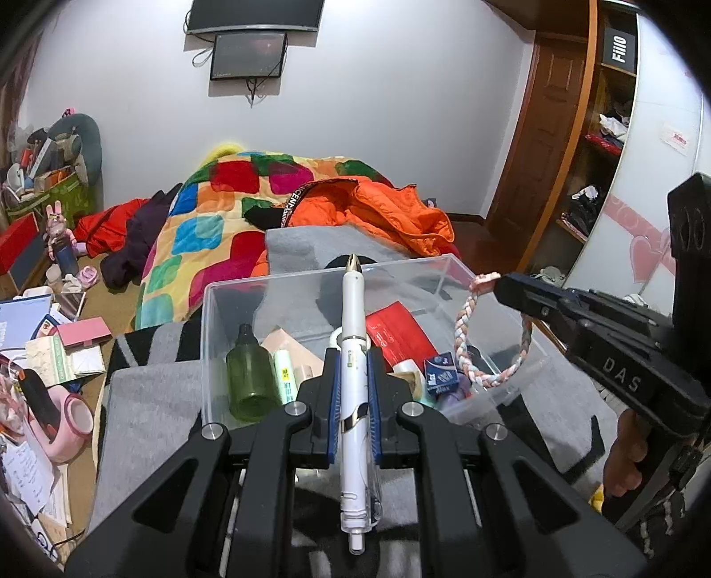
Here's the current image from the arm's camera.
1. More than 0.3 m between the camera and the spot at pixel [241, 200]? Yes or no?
Yes
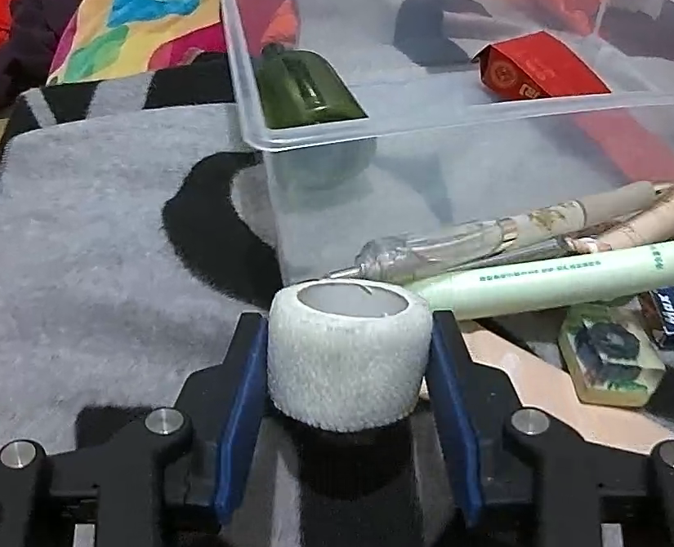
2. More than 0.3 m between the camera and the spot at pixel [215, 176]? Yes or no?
No
